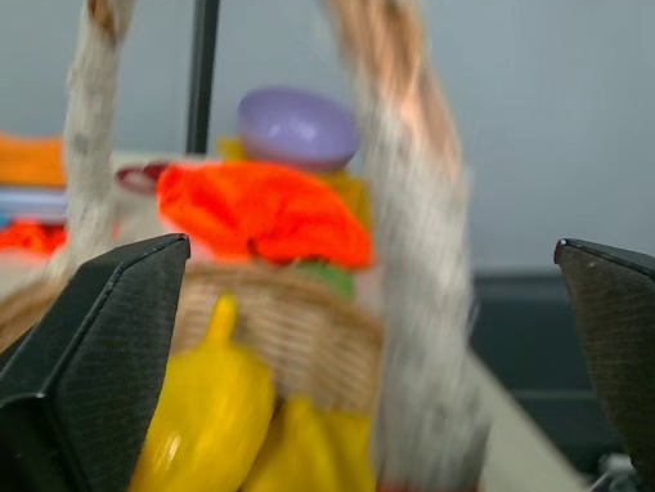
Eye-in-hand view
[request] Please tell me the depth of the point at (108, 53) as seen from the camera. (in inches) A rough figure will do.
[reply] 7 inches.
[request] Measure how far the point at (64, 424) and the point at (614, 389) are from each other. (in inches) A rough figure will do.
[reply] 3 inches.
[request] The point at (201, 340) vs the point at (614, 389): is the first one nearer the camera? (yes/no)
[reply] No.
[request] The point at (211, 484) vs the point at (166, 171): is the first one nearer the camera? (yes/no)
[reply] Yes.
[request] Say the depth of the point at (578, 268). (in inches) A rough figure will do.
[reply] 4 inches.
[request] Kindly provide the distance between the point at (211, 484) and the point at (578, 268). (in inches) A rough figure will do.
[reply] 6 inches.
